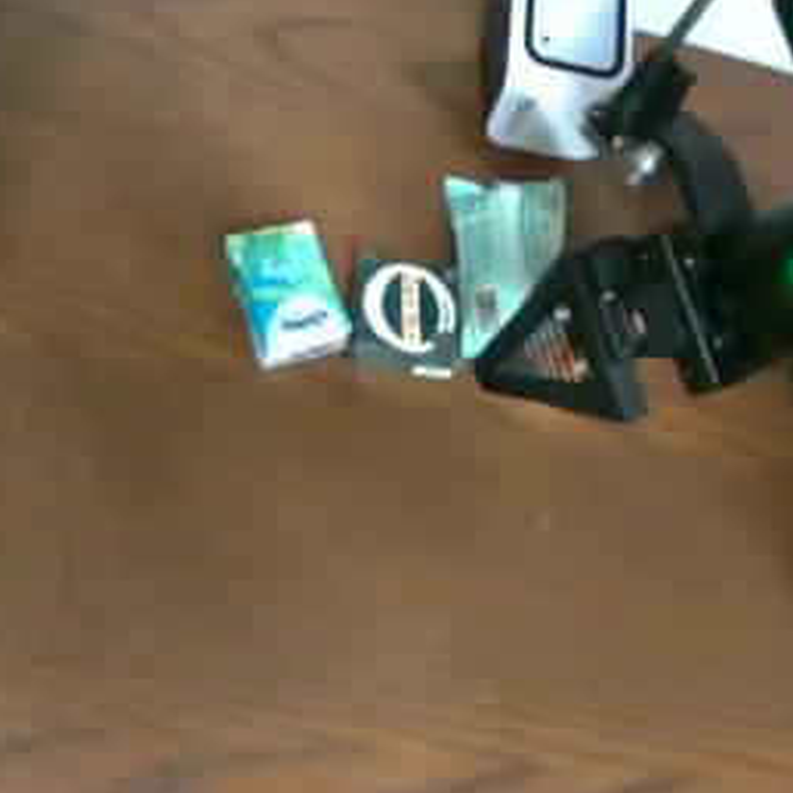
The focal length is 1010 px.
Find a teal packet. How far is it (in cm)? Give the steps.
Location: (276, 269)
Edges: (266, 230), (308, 356)
Size in the image = √((308 - 266)² + (356 - 230)²) = 133 px
Physical size ≈ 7.6 cm
Depth = focal length × physical size / size in the image = 1010 × 7.6 / 133 = 57.7 cm
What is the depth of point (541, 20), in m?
0.65
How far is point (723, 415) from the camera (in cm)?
63.6
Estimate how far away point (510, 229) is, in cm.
60.4
